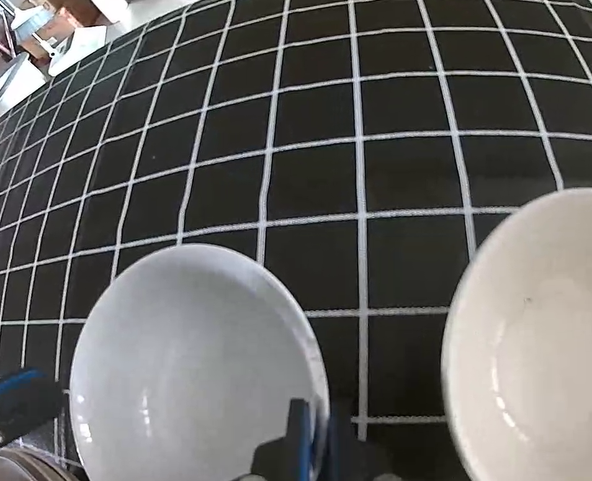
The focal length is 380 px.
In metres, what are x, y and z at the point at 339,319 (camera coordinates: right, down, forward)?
(0.020, 0.036, 0.169)

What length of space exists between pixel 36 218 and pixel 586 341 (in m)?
0.391

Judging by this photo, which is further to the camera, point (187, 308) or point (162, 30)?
point (162, 30)

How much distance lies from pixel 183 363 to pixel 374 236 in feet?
0.344

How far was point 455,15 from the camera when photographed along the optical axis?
22.1cm

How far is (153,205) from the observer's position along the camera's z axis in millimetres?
231

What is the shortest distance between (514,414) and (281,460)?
4.12 inches

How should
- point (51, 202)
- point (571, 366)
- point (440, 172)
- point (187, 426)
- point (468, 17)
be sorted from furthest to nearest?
1. point (51, 202)
2. point (468, 17)
3. point (440, 172)
4. point (187, 426)
5. point (571, 366)

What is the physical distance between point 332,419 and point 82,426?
4.44 inches

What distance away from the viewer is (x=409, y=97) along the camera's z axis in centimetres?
20.3

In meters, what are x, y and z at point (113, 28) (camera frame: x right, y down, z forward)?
(-0.796, -0.973, 1.344)

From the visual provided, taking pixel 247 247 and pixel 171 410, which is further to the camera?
pixel 247 247

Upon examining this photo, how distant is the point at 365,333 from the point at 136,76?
11.65 inches

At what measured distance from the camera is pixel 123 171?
254mm

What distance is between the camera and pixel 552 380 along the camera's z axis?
120 mm

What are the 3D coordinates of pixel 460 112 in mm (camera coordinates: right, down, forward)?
(90, -76, 190)

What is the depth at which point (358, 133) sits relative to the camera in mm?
203

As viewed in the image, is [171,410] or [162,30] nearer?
[171,410]

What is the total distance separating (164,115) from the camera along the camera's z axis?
262 mm

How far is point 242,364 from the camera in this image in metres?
0.140

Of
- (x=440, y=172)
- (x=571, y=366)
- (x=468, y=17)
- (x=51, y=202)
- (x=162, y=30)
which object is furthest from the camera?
(x=162, y=30)

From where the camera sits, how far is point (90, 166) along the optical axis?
273 millimetres

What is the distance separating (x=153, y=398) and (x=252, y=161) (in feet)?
0.455
